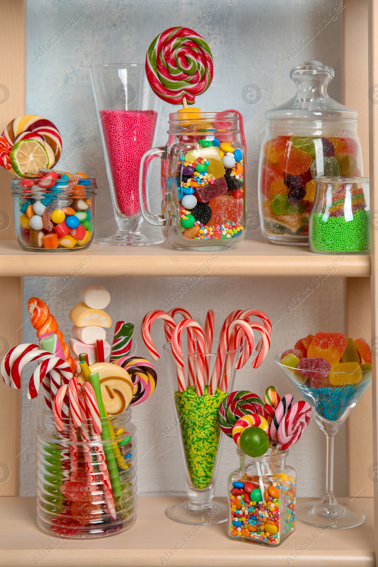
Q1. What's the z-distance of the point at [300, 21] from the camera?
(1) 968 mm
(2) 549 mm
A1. 1

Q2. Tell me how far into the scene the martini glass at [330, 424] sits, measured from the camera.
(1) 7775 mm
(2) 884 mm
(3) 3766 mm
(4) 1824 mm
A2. 2

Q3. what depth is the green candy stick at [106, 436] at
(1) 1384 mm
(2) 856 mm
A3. 2

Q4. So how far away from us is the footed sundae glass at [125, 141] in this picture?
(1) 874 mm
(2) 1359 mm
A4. 1

